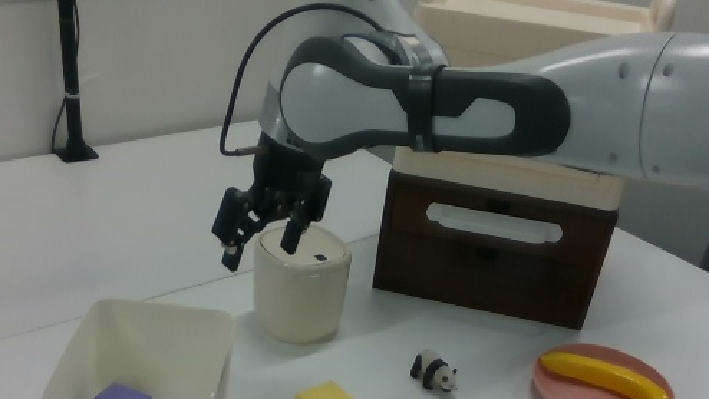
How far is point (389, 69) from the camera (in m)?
0.708
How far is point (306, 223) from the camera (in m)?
1.024
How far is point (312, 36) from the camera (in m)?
0.816
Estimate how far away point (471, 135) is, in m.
0.677
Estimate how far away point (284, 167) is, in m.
0.908
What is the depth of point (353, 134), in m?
0.730
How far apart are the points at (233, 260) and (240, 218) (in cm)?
6.6
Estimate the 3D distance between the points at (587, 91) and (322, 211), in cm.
43.6
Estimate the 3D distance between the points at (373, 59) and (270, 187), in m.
0.227
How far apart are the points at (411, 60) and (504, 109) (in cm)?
14.9
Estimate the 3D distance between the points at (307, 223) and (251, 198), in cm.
10.8
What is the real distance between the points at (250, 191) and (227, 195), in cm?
2.7
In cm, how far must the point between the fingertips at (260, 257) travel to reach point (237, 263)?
4.9
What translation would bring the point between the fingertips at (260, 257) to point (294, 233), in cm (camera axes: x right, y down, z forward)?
4.0, -3.0, 0.9
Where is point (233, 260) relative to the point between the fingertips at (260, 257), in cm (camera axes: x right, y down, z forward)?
-2.8, 0.7, -4.4
